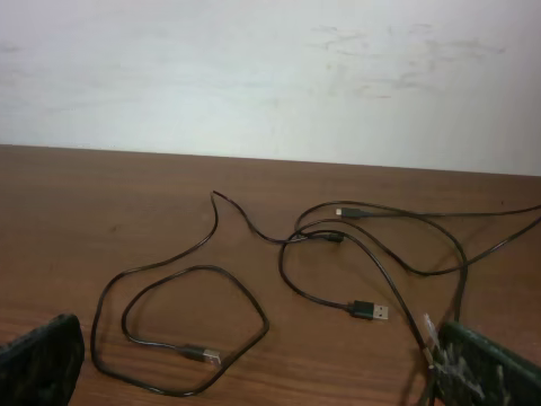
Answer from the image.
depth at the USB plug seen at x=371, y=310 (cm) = 33
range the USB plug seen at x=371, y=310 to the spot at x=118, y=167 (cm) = 47
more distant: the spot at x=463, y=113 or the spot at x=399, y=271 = spot at x=463, y=113
